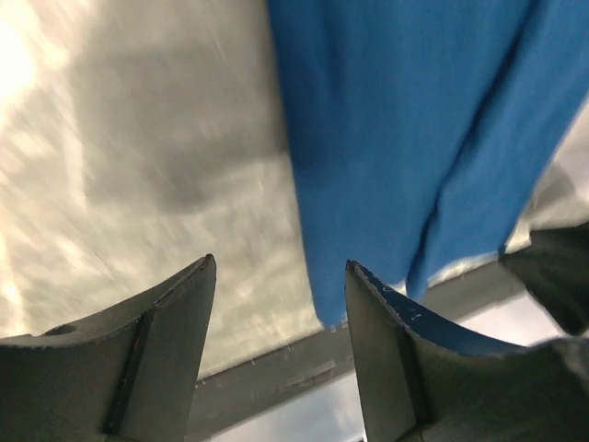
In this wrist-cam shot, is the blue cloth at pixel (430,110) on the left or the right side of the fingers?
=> My answer: right.
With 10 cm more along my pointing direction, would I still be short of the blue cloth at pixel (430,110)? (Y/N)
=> N
